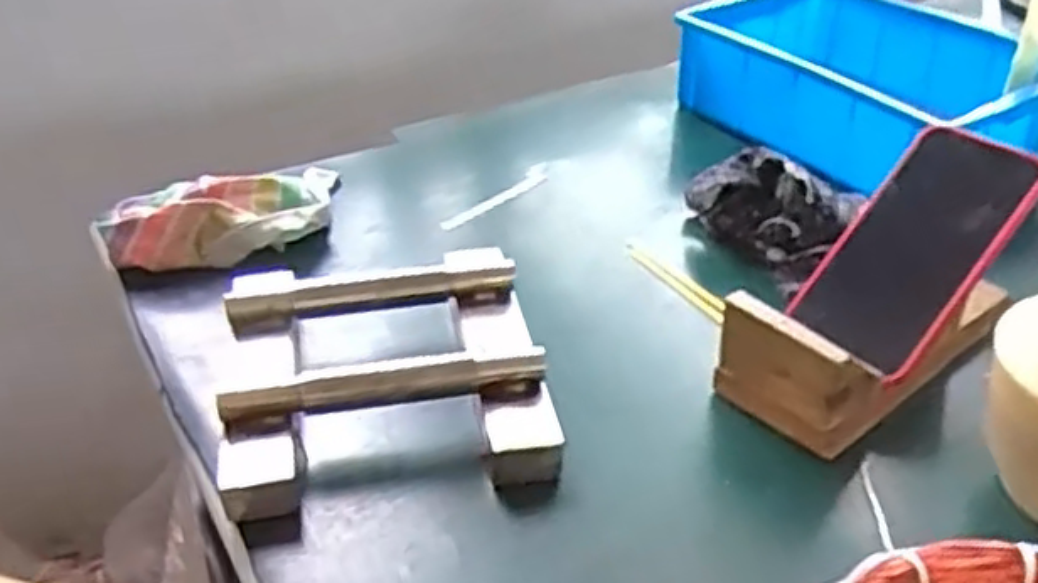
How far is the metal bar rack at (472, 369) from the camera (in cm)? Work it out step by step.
Edges: (215, 397), (545, 353)
True size ≈ 19.6 cm
Size in the image = √((545 - 215)² + (397 - 353)²) = 333 px
Focal length ≈ 1020 px
Distance = focal length · true size / size in the image = 1020 · 19.6 / 333 = 60.0 cm
